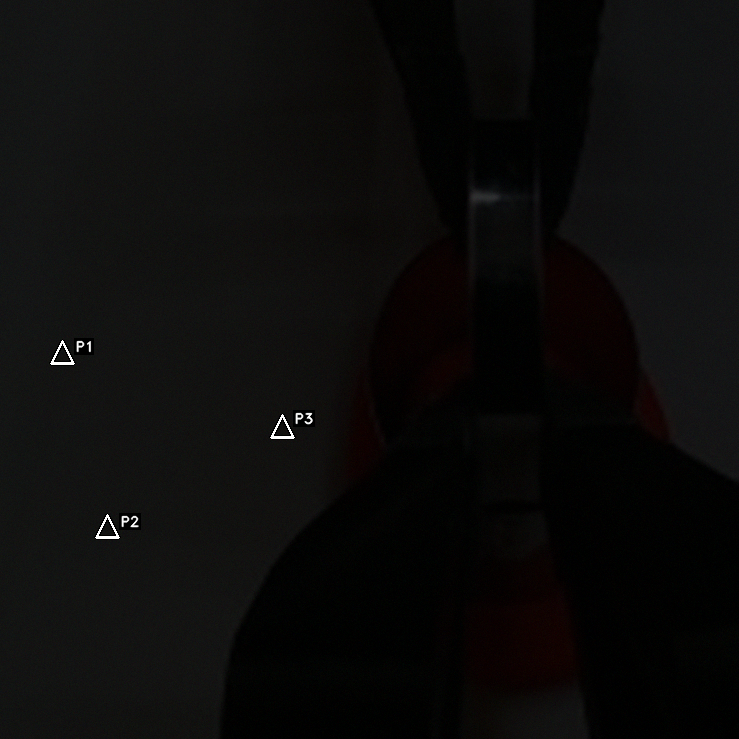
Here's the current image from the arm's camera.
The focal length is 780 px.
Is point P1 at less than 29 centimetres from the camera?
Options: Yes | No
Yes
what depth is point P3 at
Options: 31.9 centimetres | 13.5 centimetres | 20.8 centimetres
20.8 centimetres
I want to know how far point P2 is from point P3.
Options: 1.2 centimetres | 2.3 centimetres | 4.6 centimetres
4.6 centimetres
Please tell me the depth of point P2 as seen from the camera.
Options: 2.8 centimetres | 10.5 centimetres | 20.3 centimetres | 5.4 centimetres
20.3 centimetres
